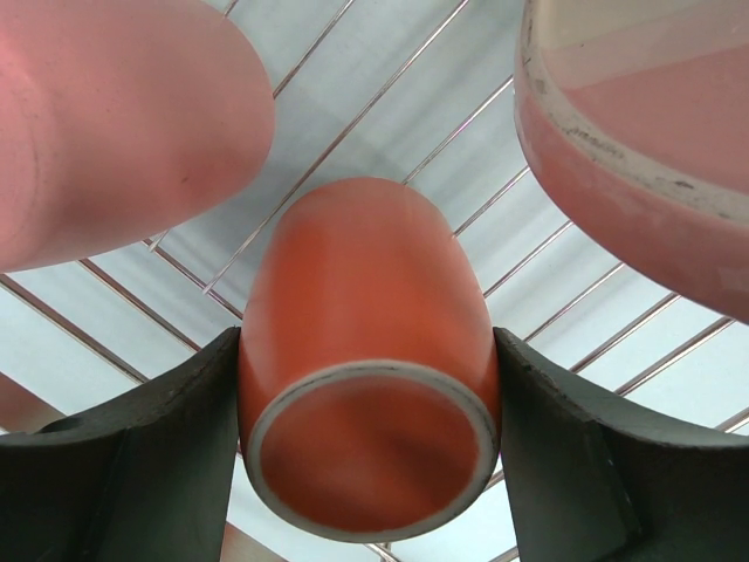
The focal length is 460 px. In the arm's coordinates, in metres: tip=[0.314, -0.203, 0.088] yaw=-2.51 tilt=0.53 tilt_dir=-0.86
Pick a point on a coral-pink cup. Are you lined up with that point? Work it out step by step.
Coral-pink cup: pixel (117, 117)
Going straight down, the gripper lands at: (372, 339)
Offset right in the picture ≈ -0.049 m
Offset up in the picture ≈ 0.069 m
Picture right, in the arm's axes = (cos(yaw), sin(yaw)) = (cos(-2.51), sin(-2.51)) = (-0.807, -0.590)
Picture up, in the arm's axes = (-sin(yaw), cos(yaw)) = (0.590, -0.807)
Move = offset right * picture right + offset up * picture up = -0.049 * (-0.807, -0.590) + 0.069 * (0.590, -0.807) = (0.080, -0.027) m
New position = tip + move = (0.314, -0.203) + (0.080, -0.027) = (0.394, -0.230) m
Distance to move = sqrt(0.080^2 + (-0.027)^2) = 0.084 m
Lined up (within 0.02 m)? 0.084 >= 0.02, so no
